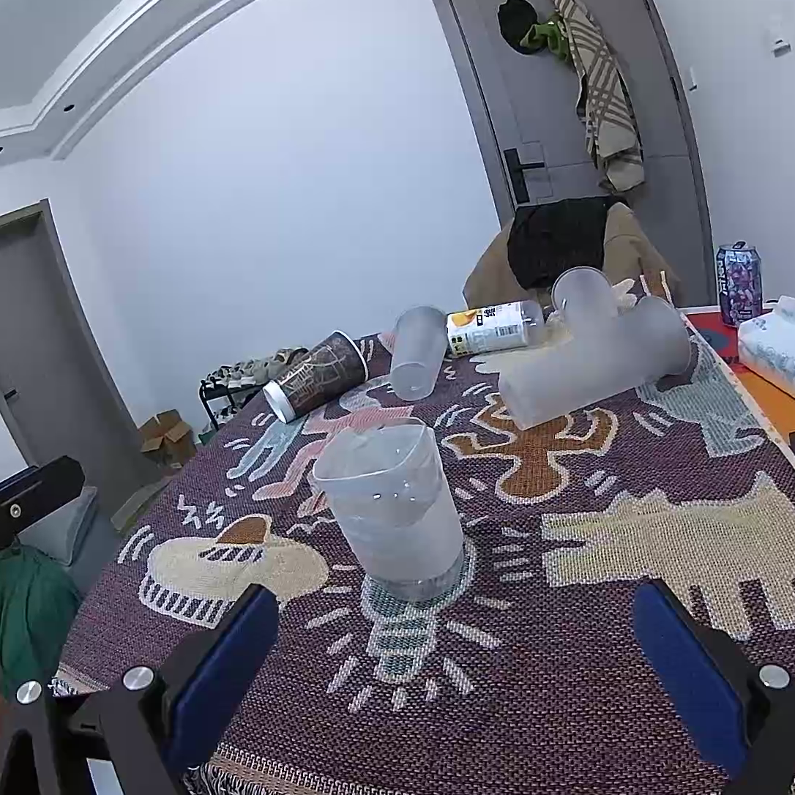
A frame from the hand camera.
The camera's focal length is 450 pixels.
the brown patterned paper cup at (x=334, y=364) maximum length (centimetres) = 14.5
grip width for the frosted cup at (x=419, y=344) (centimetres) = 6.5
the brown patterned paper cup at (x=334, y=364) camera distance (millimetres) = 600
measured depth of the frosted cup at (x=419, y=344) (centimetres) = 56.9
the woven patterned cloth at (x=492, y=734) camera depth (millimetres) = 191
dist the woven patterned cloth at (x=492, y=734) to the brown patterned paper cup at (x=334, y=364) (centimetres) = 52.1
